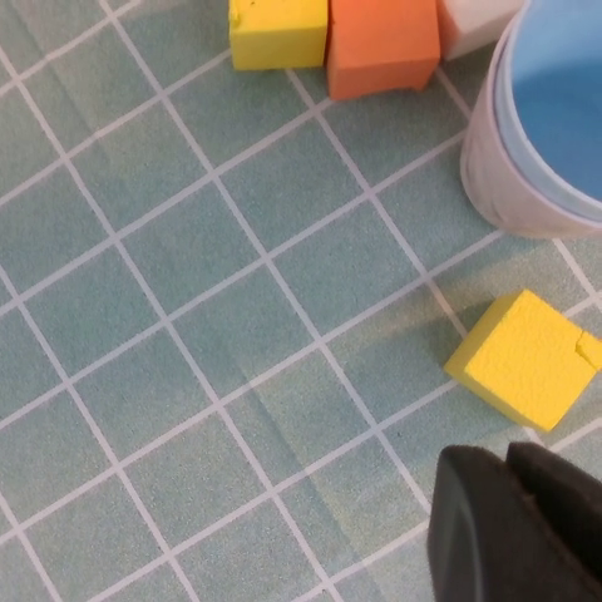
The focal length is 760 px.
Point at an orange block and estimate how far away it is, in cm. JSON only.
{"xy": [385, 40], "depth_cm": 27.9}
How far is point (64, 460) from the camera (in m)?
0.313
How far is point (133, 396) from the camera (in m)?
0.313
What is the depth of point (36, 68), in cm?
33.6
